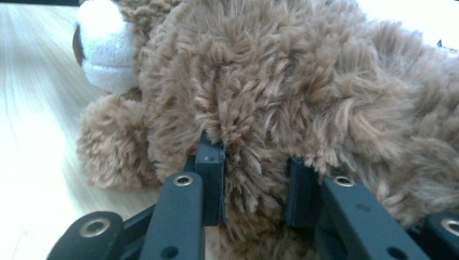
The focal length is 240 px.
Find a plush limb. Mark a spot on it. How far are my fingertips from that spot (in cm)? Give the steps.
Where the fingertips would meet: at (247, 143), depth ~ 11.2 cm
Plush limb: at (112, 142), depth ~ 12.6 cm
Ahead = object depth - fingertip depth = 12.6 - 11.2 = 1.4 cm
Right of the fingertips ~ -7.2 cm
Down from the fingertips ~ 0.0 cm
Straight-line distance = sqrt(ahead**2 + right**2 + down**2) = sqrt(1.4**2 + (-7.2)**2 + 0.0**2) = 7.3 cm
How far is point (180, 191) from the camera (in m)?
0.064
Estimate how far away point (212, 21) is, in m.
0.087
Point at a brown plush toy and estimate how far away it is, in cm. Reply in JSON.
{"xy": [304, 82], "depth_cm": 7.8}
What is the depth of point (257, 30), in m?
0.082
